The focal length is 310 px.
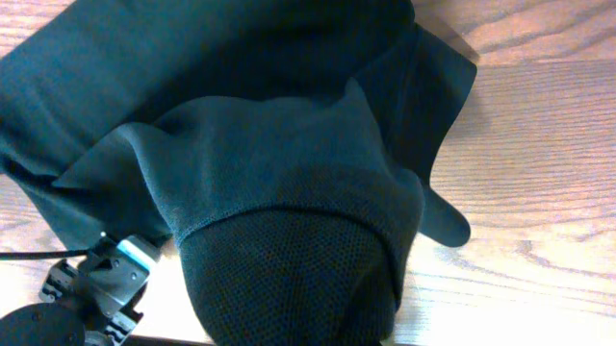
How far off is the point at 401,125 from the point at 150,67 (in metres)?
0.255

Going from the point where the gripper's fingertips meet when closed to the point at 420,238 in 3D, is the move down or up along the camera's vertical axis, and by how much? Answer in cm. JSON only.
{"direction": "down", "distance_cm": 4.1}

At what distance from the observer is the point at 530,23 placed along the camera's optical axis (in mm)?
261

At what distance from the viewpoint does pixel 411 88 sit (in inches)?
11.20

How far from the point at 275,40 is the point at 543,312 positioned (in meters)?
0.422

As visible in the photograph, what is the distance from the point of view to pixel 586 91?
0.273 metres

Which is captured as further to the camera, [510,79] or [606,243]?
[606,243]

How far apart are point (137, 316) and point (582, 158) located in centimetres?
47.5

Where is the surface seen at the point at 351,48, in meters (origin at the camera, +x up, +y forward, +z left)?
(0.111, 0.280, -0.042)

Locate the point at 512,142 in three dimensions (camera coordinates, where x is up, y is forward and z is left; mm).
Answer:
(28, 298, -199)

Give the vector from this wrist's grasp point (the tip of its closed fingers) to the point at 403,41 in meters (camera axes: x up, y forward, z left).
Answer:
(0.149, 0.178, -0.087)

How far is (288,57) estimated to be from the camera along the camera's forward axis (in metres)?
0.291

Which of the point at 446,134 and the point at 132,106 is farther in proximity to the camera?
the point at 132,106

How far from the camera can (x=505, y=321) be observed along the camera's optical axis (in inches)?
14.55

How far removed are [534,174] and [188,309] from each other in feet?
1.509

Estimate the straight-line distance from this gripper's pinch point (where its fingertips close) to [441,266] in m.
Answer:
0.315

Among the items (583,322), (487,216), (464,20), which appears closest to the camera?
(464,20)

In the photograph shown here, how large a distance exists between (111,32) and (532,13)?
1.275 feet

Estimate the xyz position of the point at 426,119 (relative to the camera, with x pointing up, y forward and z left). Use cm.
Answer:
(4.9, 29.4, -11.5)

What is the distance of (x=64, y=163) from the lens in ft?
1.189

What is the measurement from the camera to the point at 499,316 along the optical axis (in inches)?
14.52

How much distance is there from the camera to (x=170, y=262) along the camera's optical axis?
1.370 feet

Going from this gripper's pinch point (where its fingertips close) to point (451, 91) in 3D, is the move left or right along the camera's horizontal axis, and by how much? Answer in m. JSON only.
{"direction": "right", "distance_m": 0.135}

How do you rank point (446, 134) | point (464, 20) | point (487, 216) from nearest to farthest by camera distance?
1. point (464, 20)
2. point (446, 134)
3. point (487, 216)

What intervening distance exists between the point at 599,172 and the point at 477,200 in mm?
108

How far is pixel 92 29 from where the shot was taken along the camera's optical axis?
313mm
